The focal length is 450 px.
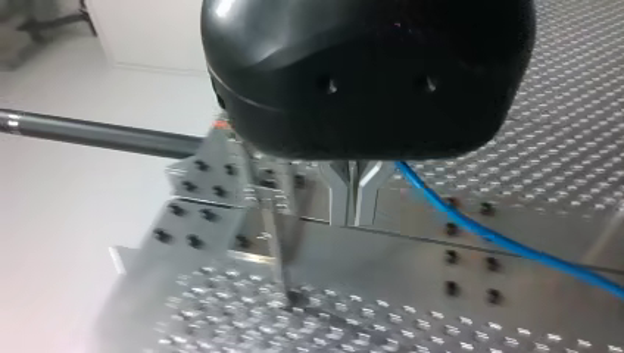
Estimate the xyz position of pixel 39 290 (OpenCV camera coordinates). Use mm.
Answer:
(-739, 267, 1192)

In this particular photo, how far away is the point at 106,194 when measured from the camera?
1.417 metres

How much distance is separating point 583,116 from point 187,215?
43.3 cm

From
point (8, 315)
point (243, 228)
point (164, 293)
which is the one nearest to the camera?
point (164, 293)

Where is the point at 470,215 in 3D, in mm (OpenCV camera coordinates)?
(136, 22, 397)

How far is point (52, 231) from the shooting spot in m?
1.324

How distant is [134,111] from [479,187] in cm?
155.3

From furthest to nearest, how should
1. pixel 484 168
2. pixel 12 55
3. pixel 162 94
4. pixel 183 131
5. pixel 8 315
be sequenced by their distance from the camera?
pixel 12 55, pixel 162 94, pixel 183 131, pixel 8 315, pixel 484 168

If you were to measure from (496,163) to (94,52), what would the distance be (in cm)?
200.9

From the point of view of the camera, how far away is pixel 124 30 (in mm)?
1744

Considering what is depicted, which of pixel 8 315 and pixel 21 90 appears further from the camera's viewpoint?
pixel 21 90

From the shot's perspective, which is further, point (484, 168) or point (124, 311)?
point (484, 168)

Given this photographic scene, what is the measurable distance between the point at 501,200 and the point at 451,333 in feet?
0.482

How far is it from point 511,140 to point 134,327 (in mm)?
396

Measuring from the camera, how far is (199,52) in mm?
1749

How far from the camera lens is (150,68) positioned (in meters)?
1.860

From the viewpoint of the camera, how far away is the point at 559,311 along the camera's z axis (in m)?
0.330

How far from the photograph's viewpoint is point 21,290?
1.193 meters

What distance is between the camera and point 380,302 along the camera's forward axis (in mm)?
338

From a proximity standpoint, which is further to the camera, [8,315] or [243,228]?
[8,315]

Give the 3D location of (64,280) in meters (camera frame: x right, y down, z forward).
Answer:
(-0.683, 0.243, 1.213)

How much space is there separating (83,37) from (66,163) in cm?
86.2

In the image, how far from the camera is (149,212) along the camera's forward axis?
4.475ft
